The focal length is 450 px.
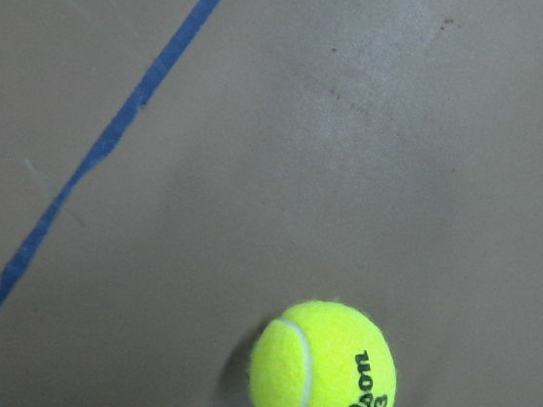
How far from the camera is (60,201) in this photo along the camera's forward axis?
24.5cm

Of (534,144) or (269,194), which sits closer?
(269,194)

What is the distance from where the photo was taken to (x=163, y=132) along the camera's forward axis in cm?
25.4

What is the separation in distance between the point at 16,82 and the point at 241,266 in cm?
16.0

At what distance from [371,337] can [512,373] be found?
118mm

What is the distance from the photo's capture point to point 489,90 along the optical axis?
27.7 centimetres

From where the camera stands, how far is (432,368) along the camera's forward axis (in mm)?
260

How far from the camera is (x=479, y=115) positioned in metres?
0.275

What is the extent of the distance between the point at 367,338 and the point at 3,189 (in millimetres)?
202

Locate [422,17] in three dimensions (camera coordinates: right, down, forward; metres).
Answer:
(0.093, -0.115, 0.276)

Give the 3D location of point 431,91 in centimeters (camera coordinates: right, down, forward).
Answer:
(9.7, -6.8, 27.3)

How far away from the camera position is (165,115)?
0.835 feet

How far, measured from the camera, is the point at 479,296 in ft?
0.874

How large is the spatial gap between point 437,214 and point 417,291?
47 mm

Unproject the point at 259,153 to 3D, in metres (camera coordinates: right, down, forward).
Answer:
(-0.007, -0.029, 0.259)

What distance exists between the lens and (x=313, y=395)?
0.627 ft

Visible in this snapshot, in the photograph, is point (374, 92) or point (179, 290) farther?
point (374, 92)

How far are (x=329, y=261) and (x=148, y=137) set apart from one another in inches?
4.87

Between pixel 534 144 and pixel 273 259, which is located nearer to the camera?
pixel 273 259

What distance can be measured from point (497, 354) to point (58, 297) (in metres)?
0.249

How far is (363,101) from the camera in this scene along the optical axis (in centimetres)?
26.8
